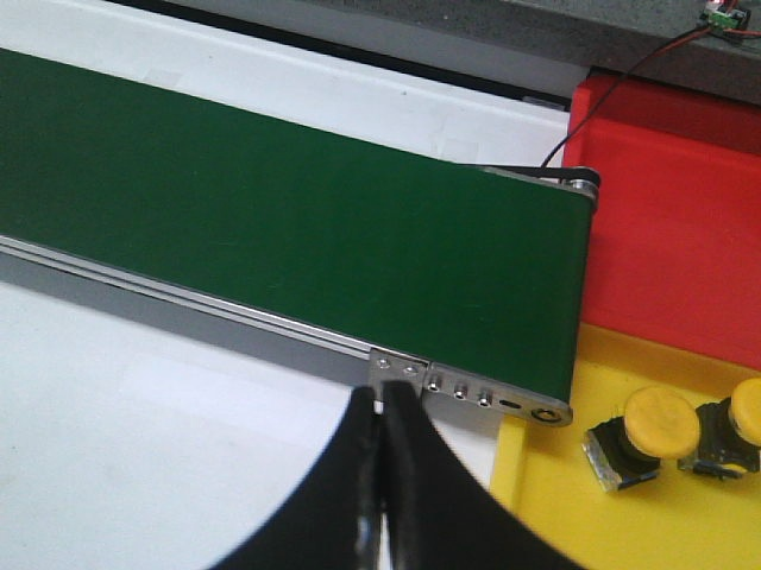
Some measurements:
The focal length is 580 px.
How far am I from the red tray at pixel (674,249), measured at the fingertips? approx. 41.0 cm
How far am I from the yellow button at pixel (661,422), measured at the fingertips? approx. 24.0 cm
How far am I from the yellow tray at pixel (683,519), measured at the fingertips? approx. 31.3 cm
